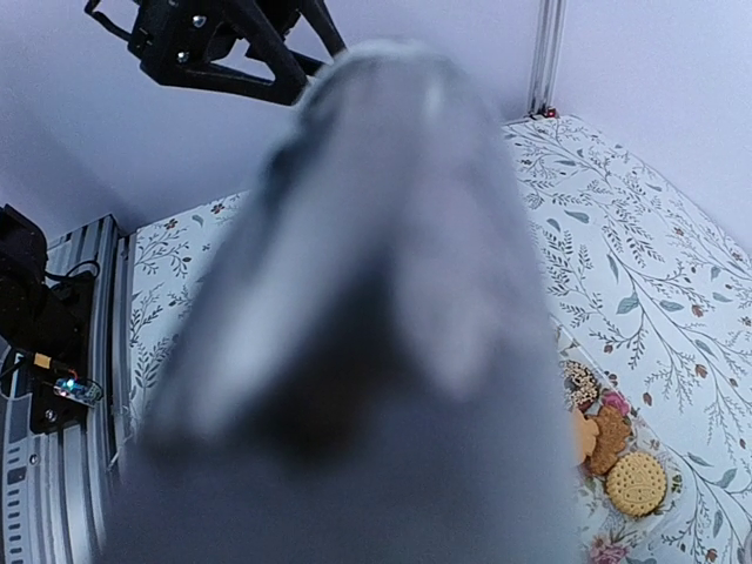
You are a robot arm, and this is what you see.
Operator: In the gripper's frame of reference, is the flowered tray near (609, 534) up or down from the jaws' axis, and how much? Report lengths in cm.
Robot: Down by 15.5 centimeters
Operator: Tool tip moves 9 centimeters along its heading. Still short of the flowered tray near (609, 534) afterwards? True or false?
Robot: False
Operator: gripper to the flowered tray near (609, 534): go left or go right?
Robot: Right
